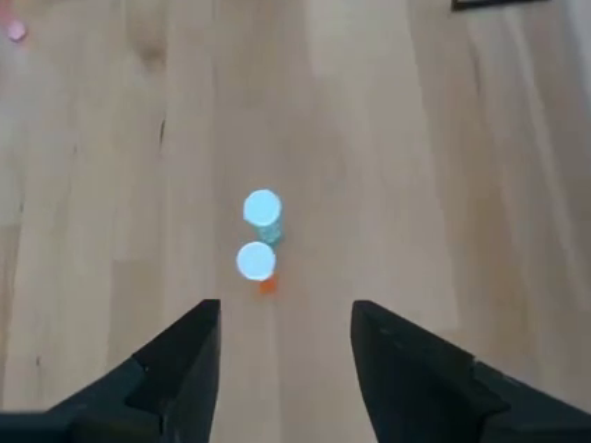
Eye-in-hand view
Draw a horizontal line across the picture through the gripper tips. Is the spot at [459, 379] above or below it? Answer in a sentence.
In the picture, the spot at [459, 379] is below the gripper tips.
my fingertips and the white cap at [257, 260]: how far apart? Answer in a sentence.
Distance from the claw tips to the white cap at [257, 260] is estimated at 205 mm.
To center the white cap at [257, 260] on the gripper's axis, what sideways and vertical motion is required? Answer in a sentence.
Aligning the claw with the white cap at [257, 260] in the gripper's own frame takes 1 mm right and 65 mm down.
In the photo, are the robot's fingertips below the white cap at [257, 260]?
Yes.
